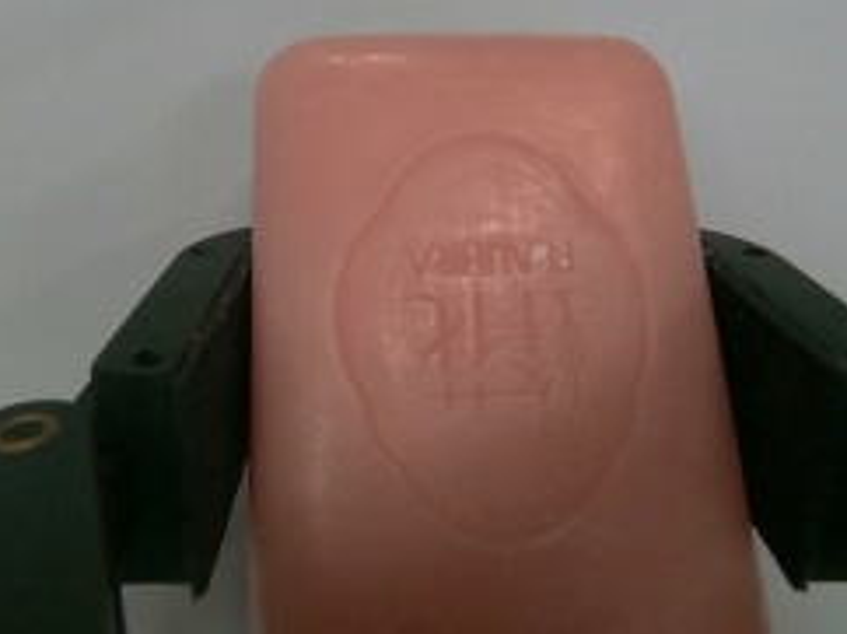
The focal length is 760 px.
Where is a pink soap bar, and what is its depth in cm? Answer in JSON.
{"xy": [502, 509], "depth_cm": 7.2}
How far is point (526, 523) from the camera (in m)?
0.07
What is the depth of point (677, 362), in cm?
7.8
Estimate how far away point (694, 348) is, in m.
0.08
